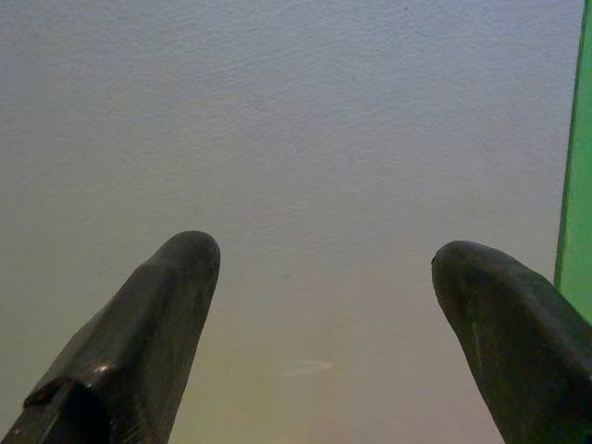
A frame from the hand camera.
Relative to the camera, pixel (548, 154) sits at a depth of 25.3 centimeters.
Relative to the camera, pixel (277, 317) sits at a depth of 30.7 centimeters.
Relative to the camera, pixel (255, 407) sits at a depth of 35.0 centimeters.
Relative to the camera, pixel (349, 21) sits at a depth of 21.9 centimeters.
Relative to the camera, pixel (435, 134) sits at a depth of 24.8 centimeters.
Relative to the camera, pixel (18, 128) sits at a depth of 24.0 centimeters.
